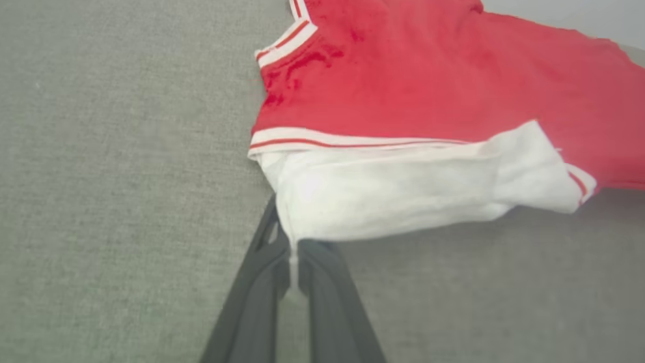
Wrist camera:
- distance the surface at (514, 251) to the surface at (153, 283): 19.8 cm
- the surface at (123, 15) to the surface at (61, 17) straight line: 5.0 cm
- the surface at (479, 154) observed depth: 17.8 cm
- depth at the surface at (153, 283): 14.3 cm
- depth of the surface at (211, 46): 24.5 cm
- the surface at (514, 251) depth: 19.1 cm
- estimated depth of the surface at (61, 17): 24.4 cm
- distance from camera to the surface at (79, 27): 23.7 cm
